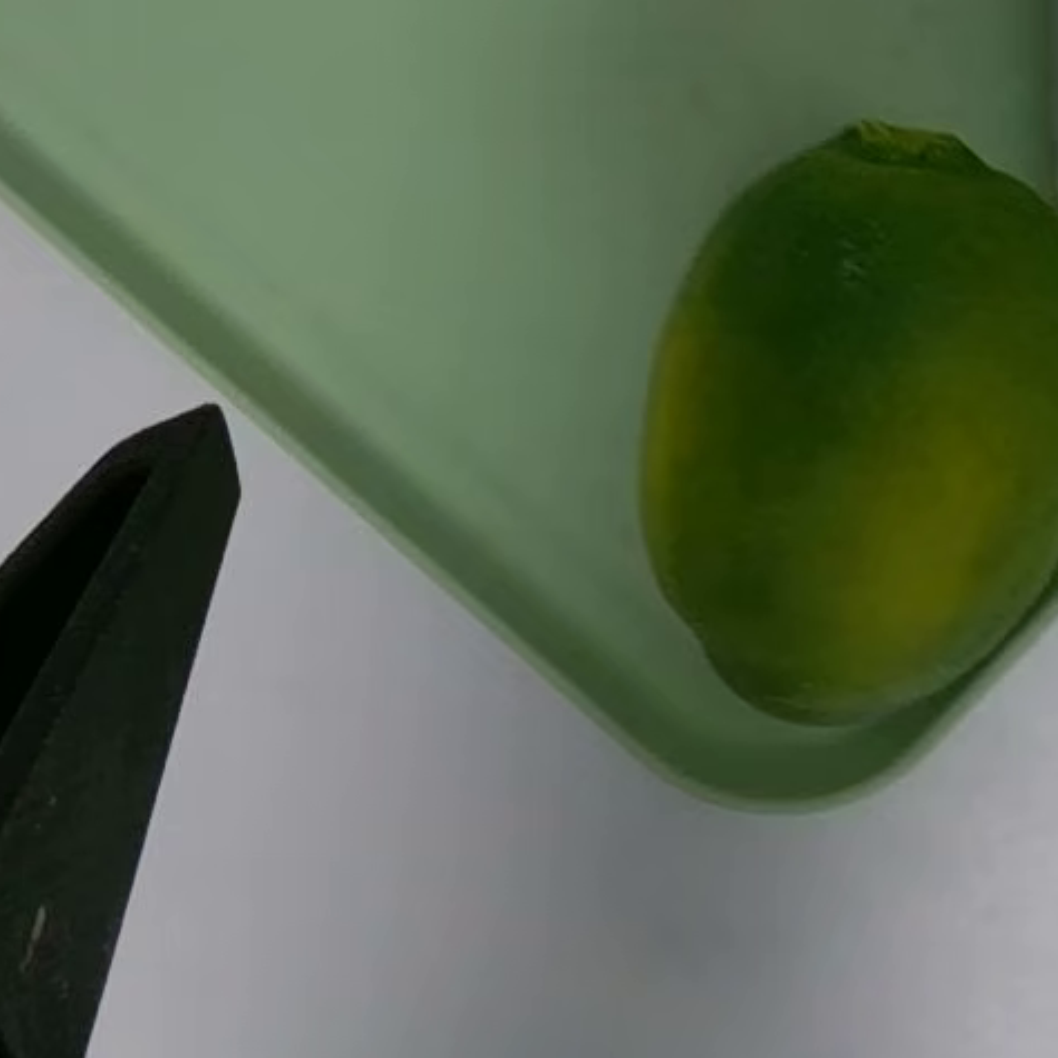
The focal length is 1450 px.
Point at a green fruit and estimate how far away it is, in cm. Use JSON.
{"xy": [880, 351], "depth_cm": 18.5}
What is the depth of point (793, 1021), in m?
0.271
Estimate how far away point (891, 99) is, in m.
0.238
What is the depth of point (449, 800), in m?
0.277
